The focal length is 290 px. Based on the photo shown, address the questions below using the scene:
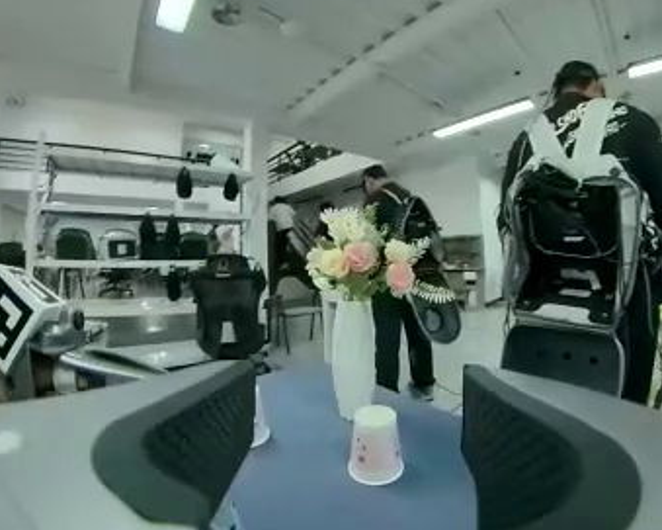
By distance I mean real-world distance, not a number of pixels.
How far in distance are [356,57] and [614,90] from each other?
3.191 meters

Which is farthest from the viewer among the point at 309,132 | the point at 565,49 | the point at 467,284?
the point at 467,284

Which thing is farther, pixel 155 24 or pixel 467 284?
pixel 467 284

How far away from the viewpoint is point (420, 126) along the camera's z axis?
12.761 ft

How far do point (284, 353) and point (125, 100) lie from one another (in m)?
3.177

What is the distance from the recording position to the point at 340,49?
2260mm

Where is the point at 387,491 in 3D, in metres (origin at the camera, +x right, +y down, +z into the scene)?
(0.064, 0.283, 0.324)

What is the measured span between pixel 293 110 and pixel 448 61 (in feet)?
6.232

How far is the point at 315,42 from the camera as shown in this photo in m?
2.146

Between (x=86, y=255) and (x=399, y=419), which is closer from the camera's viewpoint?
(x=399, y=419)

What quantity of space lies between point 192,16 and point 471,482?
113.63 inches

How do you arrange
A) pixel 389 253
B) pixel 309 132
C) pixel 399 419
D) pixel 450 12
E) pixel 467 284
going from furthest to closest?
pixel 467 284
pixel 309 132
pixel 450 12
pixel 399 419
pixel 389 253

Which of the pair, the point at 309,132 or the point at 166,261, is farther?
the point at 309,132

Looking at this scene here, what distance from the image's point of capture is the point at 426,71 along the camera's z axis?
2.532 metres

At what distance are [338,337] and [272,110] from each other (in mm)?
3554

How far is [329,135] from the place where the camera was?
399.9 cm

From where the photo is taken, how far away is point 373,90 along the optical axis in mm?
2967

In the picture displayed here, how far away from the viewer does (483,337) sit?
3.190 metres

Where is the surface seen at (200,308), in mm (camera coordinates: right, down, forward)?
(-958, 328, 2115)

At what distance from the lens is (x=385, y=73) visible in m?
2.551

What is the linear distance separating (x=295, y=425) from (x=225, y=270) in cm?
160.1

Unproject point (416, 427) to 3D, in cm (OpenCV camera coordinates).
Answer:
(13.8, 27.5, 46.1)

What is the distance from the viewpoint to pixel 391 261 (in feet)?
1.371
